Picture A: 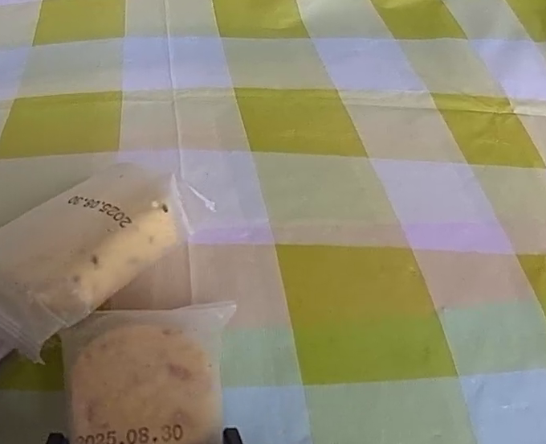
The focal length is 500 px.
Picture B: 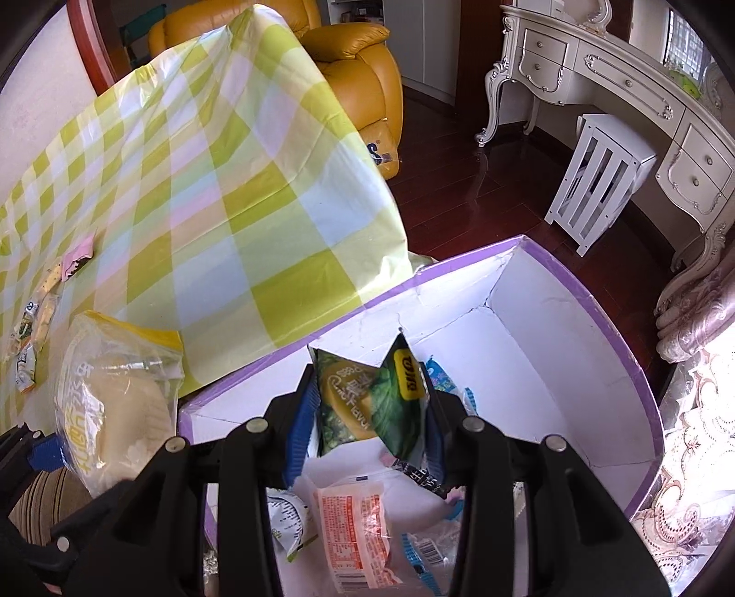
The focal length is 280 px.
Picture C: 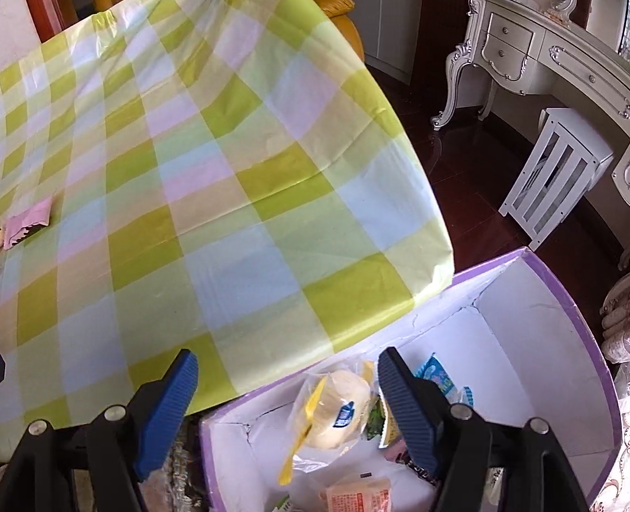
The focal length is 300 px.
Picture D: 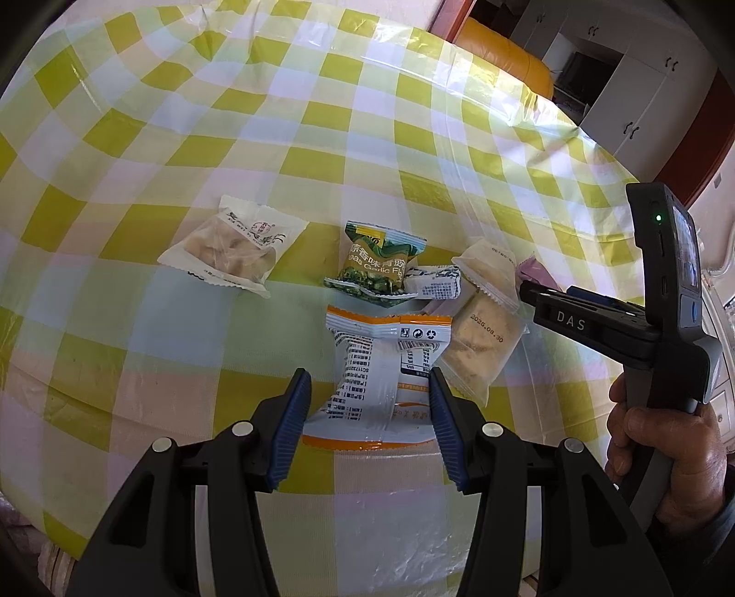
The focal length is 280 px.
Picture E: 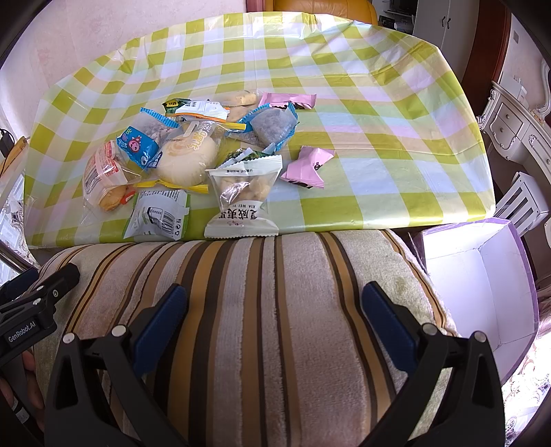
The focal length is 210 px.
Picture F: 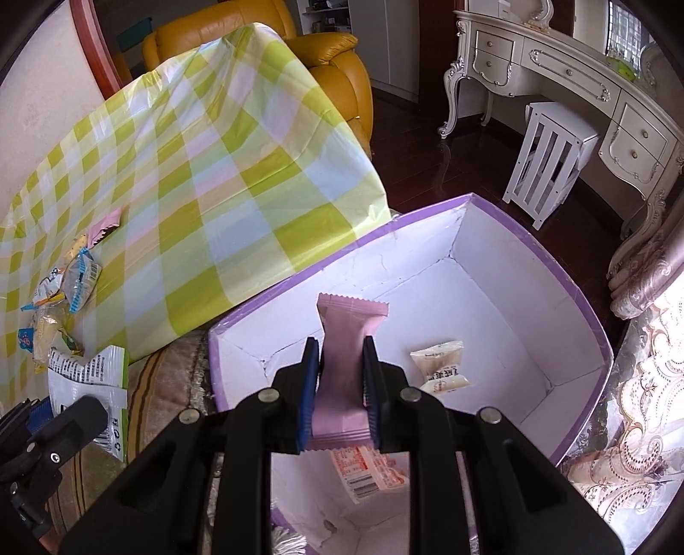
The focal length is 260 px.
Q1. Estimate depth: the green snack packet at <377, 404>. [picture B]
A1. Approx. 92 mm

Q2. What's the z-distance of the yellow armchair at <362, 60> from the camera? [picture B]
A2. Approx. 709 mm

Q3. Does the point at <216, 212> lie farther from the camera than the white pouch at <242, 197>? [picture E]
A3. Yep

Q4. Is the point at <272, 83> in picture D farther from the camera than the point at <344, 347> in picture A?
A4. Yep

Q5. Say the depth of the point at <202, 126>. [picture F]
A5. Approx. 329 mm

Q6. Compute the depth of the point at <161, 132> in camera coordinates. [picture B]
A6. Approx. 290 mm

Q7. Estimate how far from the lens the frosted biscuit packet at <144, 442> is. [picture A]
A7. Approx. 99 mm

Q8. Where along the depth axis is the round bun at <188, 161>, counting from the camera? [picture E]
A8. Approx. 182 mm

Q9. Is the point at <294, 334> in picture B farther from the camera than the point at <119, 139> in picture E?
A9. Nope

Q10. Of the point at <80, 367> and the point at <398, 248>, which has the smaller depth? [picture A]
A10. The point at <80, 367>

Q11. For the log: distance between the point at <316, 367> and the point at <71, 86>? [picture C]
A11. Approx. 571 mm

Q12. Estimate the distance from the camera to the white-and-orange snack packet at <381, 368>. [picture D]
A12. Approx. 115 mm

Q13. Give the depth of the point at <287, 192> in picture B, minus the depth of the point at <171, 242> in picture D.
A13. 54 mm

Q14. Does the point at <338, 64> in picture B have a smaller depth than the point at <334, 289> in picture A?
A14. Nope

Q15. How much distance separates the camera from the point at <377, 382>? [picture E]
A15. Approx. 64 mm

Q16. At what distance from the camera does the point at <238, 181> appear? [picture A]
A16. Approx. 199 mm

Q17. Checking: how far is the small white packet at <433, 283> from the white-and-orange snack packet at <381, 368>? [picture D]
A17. Approx. 68 mm

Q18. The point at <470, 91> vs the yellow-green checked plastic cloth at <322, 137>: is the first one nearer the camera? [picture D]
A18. Nope

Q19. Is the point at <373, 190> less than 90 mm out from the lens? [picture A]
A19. Nope

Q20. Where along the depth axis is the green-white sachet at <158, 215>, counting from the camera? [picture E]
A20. Approx. 162 mm

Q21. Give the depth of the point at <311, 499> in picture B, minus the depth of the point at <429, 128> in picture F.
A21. -1153 mm

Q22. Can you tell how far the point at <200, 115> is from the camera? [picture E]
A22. Approx. 199 mm

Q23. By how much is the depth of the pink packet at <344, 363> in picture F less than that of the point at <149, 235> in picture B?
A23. 96 mm

